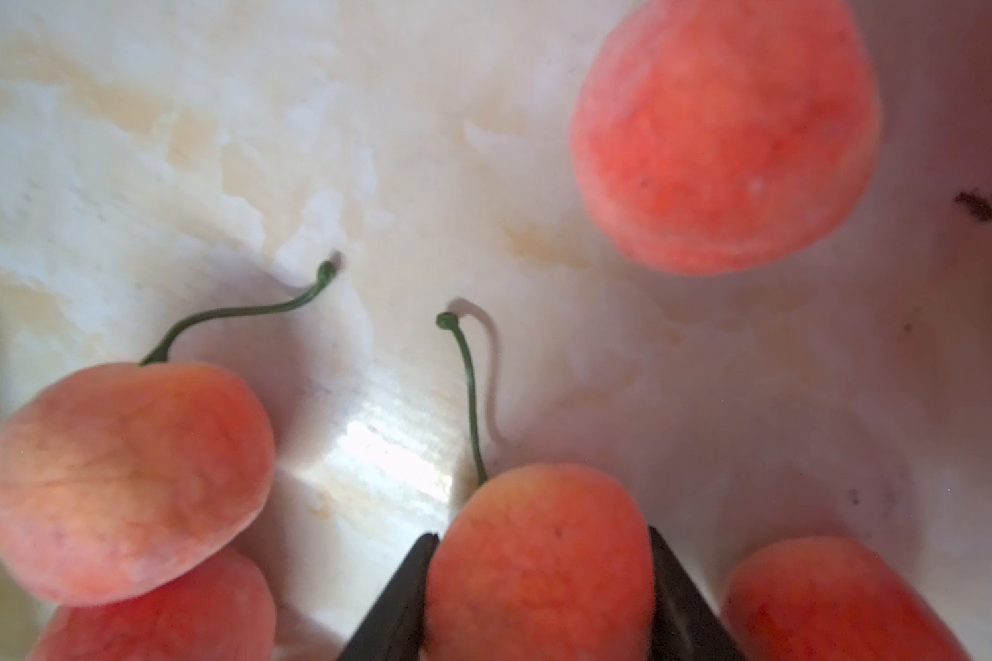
the peach at column 725, row 134 vertical offset from gripper line, end-effector frame (cm; count down as positive): -8.0
the stray stem at column 327, row 270 vertical misalignment, end effector frame (cm; positive means down): -4.9
the stray stem at column 327, row 270 depth along approach from fingertips (cm): 2.7
sideways offset of the stray stem at column 327, row 270 from fingertips (cm; positive means left): 4.4
the peach at column 725, row 134 camera depth (cm): 5.0
the peach at column 725, row 134 horizontal offset from tool tip (cm; positive means left): -2.2
